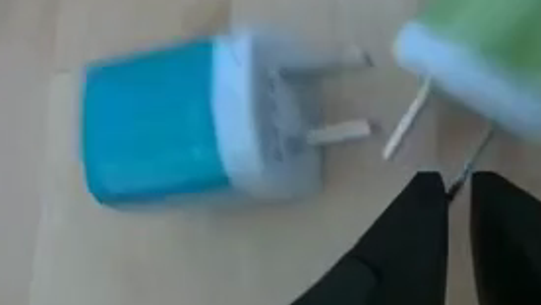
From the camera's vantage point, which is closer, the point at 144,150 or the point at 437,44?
the point at 437,44

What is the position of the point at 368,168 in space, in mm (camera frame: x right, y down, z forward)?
(19, 3, 125)

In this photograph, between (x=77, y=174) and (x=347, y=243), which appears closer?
(x=347, y=243)

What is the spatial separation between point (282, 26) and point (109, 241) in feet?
0.197

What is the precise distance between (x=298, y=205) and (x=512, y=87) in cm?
5.7

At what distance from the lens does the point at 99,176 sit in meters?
0.117

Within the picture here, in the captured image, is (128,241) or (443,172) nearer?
(443,172)

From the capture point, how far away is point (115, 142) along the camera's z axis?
11.5 centimetres

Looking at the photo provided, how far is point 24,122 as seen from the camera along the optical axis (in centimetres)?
16.3

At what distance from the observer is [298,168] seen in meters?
0.116

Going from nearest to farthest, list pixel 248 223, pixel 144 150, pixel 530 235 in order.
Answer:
pixel 530 235
pixel 144 150
pixel 248 223

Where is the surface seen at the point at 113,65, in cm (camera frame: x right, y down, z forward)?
(-2.7, -1.5, 11.7)

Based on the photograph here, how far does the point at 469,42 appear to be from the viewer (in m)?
0.088

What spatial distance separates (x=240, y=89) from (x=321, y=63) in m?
0.025

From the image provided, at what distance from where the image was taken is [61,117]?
6.26 inches

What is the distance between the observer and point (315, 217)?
0.424 ft

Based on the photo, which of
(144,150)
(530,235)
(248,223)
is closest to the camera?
(530,235)

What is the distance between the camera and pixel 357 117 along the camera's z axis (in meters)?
0.127

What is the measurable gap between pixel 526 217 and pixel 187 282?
0.259 feet

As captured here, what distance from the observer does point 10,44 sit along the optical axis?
16.8 cm

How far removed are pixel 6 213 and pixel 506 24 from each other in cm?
12.5

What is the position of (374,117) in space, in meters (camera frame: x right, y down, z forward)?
(0.021, -0.007, 0.125)

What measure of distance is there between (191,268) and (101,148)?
37 mm
